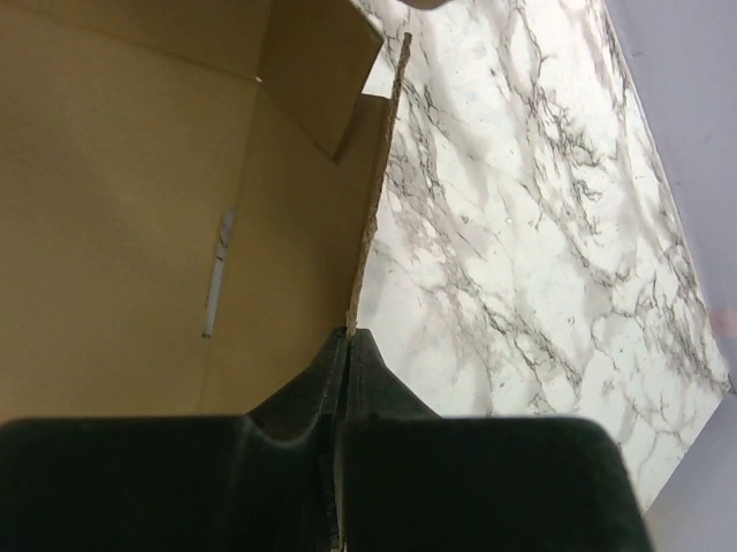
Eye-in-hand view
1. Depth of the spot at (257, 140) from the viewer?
~22.7cm.
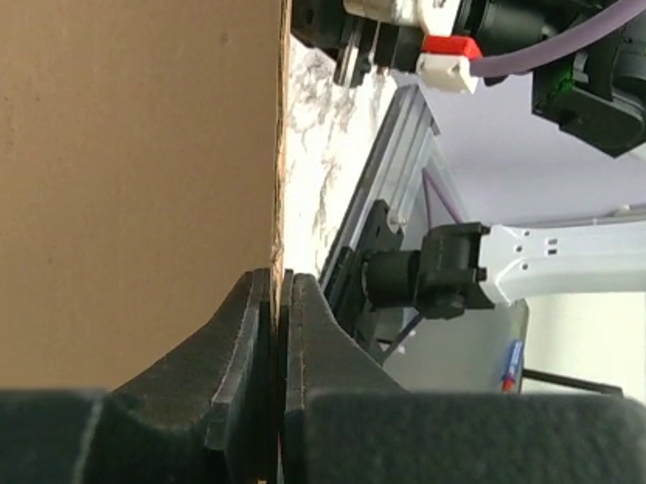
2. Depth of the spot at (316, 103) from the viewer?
~63.5cm.
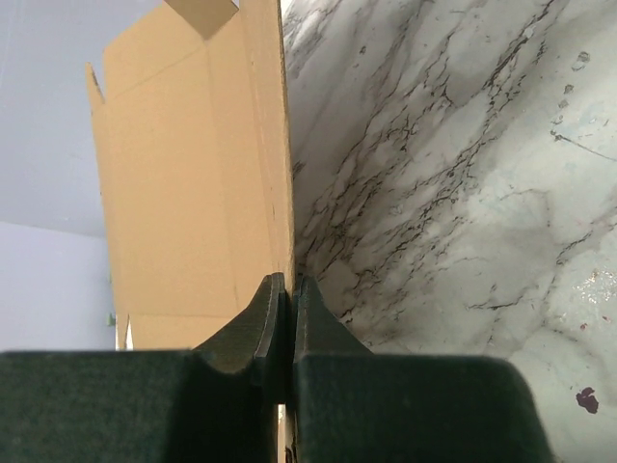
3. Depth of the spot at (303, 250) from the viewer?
~32.0cm.
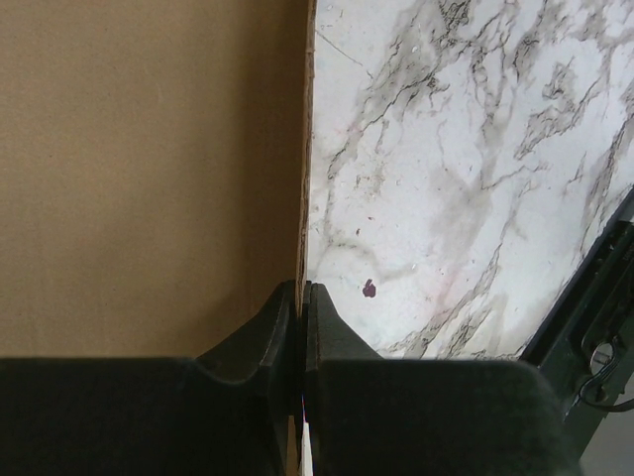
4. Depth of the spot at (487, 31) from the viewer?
~19.9cm.
